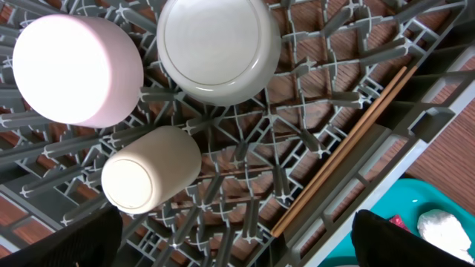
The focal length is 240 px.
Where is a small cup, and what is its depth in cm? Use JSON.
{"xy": [154, 167], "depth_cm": 20.2}
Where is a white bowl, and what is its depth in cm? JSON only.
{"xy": [218, 35], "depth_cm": 19.8}
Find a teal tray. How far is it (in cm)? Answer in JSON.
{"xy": [413, 197], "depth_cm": 29.3}
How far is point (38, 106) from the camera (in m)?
0.225
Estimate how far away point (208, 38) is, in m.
0.200
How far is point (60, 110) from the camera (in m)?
0.225
